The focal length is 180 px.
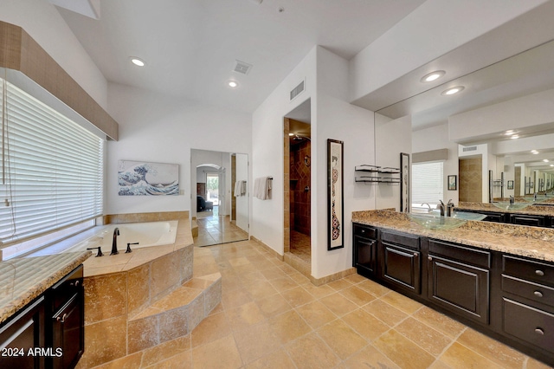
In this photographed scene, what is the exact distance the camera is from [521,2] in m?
1.29

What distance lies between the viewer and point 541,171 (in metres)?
1.59

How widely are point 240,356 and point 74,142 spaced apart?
308 centimetres

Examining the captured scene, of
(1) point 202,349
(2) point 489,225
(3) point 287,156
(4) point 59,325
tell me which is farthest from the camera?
(3) point 287,156

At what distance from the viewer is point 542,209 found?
5.31 ft

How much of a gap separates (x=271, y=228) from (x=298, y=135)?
2.12m

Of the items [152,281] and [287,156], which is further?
[287,156]

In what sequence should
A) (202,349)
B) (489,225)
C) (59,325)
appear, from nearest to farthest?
(59,325)
(202,349)
(489,225)

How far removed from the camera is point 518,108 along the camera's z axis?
1.63m

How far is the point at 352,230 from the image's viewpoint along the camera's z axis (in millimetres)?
2656

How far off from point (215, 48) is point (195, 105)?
1.65 m

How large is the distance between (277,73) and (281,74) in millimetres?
82

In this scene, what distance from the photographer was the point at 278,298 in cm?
210

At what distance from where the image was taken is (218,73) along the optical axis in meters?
2.90

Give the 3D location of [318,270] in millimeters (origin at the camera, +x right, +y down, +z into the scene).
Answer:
(533, 1116, 2361)

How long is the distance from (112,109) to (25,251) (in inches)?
99.0

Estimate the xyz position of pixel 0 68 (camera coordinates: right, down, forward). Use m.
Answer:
(-1.96, -0.82, 1.29)

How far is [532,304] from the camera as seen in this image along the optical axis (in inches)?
53.3

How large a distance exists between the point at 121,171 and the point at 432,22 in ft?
15.2

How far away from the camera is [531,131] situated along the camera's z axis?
5.29ft

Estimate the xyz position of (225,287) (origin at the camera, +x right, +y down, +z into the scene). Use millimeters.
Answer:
(-655, 1304, 2316)

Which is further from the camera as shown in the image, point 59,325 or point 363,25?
point 363,25

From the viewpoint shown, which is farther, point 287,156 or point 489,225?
point 287,156
